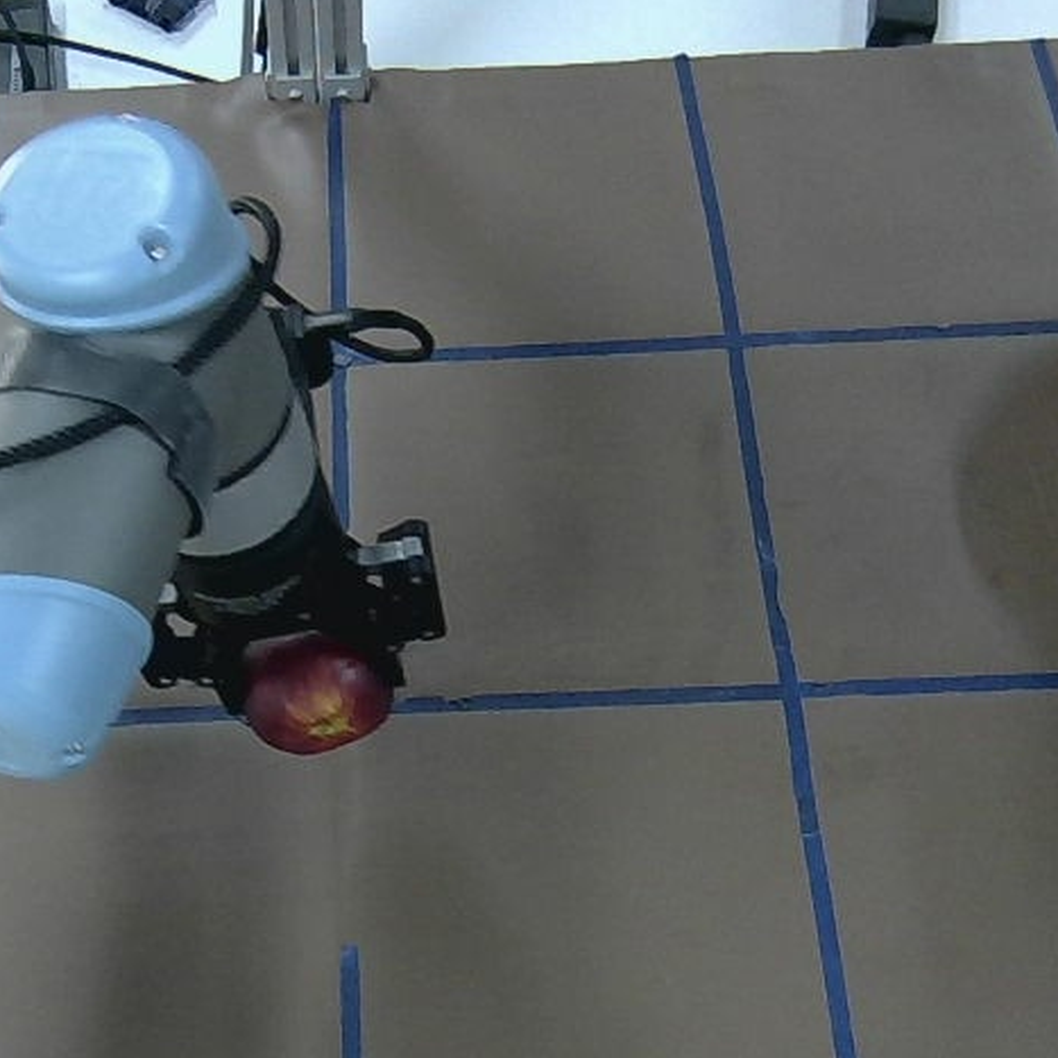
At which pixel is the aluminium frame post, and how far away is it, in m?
(304, 10), 0.999 m
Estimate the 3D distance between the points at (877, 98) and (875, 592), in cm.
37.1
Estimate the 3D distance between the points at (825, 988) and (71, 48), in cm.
88.5
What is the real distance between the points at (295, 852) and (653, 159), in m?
0.528
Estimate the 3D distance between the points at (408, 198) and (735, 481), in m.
0.293
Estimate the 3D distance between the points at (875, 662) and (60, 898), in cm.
46.6
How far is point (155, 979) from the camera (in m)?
0.826
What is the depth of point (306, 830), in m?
0.858
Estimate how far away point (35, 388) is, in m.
0.471
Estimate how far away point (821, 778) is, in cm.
85.3
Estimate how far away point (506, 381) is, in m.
0.969
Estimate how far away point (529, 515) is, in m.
0.932
